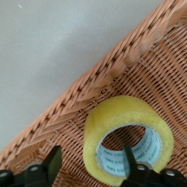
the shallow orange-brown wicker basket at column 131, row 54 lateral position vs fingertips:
right by 4.0 cm
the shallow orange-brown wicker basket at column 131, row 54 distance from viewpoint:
14.9 cm
